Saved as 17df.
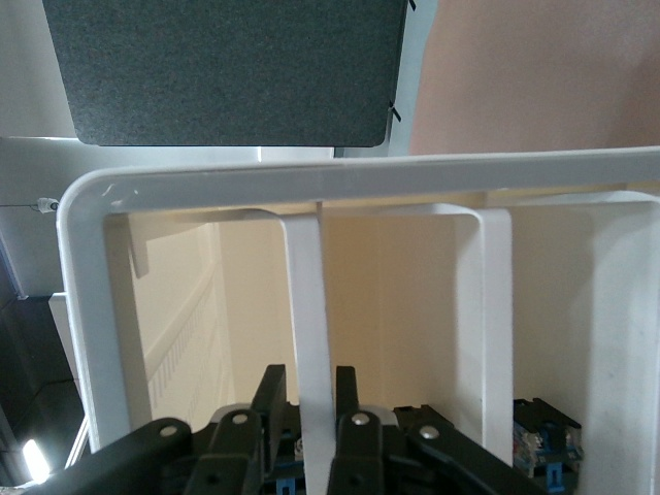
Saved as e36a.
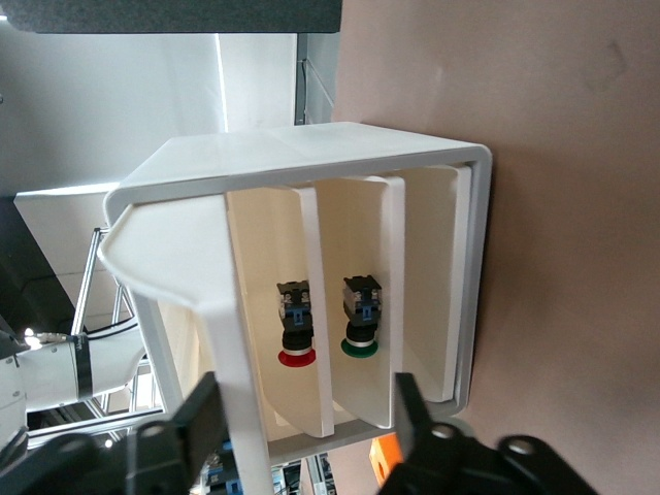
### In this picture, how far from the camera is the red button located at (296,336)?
38.1 cm

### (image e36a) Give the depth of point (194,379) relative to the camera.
36.8 cm

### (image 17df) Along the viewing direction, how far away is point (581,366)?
19.5 cm

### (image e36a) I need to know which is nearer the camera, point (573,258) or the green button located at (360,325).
point (573,258)

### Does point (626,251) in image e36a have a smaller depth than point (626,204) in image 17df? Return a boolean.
false

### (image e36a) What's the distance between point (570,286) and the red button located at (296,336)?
23.2 cm

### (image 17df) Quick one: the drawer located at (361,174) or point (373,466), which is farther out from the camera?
the drawer located at (361,174)

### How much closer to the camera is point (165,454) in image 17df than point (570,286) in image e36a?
16.9 cm

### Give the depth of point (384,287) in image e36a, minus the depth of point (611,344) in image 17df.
19.2 cm

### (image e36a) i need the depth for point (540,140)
28.2 cm

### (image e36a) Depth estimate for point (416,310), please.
43.9 cm

